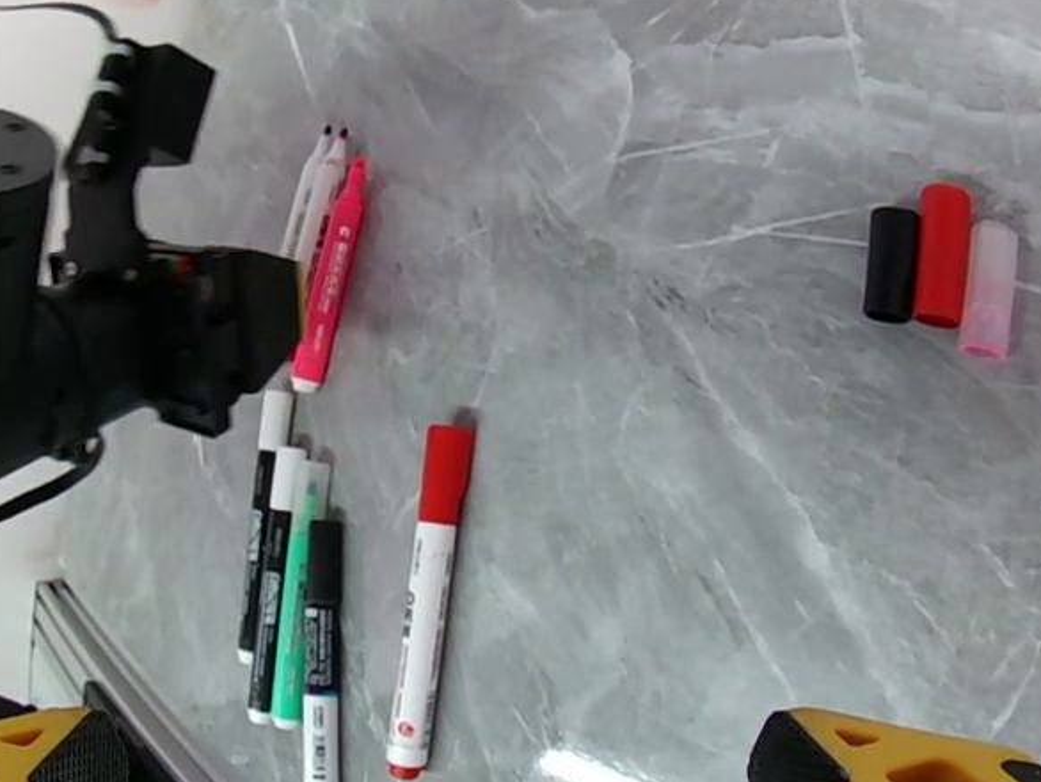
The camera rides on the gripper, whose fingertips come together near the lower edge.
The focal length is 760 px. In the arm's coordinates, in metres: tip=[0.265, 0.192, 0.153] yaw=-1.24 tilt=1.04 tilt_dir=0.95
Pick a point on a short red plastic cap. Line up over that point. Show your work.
Short red plastic cap: pixel (450, 441)
Spot straight below the gripper: (797, 665)
Gap right in the image ≈ -0.127 m
Gap up in the image ≈ 0.088 m
Image right, in the arm's axes = (cos(yaw), sin(yaw)) = (cos(-1.24), sin(-1.24)) = (0.325, -0.946)
Image up, in the arm's axes = (-sin(yaw), cos(yaw)) = (0.946, 0.325)
Move = gap right · image right + gap up · image up = -0.127 · (0.325, -0.946) + 0.088 · (0.946, 0.325) = (0.042, 0.149) m
Goal = tip + move = (0.265, 0.192) + (0.042, 0.149) = (0.307, 0.341) m
Length of the move = √(0.042² + 0.149²) = 0.155 m
Lined up to begin with (within 0.02 m)? 0.155 ≥ 0.02, so no
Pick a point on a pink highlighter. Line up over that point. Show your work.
Pink highlighter: pixel (347, 212)
Spot straight below the gripper: (797, 665)
Gap right in the image ≈ -0.196 m
Gap up in the image ≈ 0.218 m
Image right, in the arm's axes = (cos(yaw), sin(yaw)) = (cos(-1.24), sin(-1.24)) = (0.325, -0.946)
Image up, in the arm's axes = (-sin(yaw), cos(yaw)) = (0.946, 0.325)
Move = gap right · image right + gap up · image up = -0.196 · (0.325, -0.946) + 0.218 · (0.946, 0.325) = (0.143, 0.256) m
Goal = tip + move = (0.265, 0.192) + (0.143, 0.256) = (0.408, 0.448) m
Length of the move = √(0.143² + 0.256²) = 0.293 m
Lined up to begin with (within 0.02 m)? 0.293 ≥ 0.02, so no
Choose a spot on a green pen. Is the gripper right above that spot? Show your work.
Green pen: pixel (288, 697)
Spot straight below the gripper: (797, 665)
Gap right in the image ≈ -0.238 m
Gap up in the image ≈ -0.020 m
Image right, in the arm's axes = (cos(yaw), sin(yaw)) = (cos(-1.24), sin(-1.24)) = (0.325, -0.946)
Image up, in the arm's axes = (-sin(yaw), cos(yaw)) = (0.946, 0.325)
Move = gap right · image right + gap up · image up = -0.238 · (0.325, -0.946) + (-0.020) · (0.946, 0.325) = (-0.096, 0.219) m
Goal = tip + move = (0.265, 0.192) + (-0.096, 0.219) = (0.169, 0.411) m
Length of the move = √((-0.096)² + 0.219²) = 0.239 m
Lined up (within 0.02 m)? 0.239 ≥ 0.02, so no
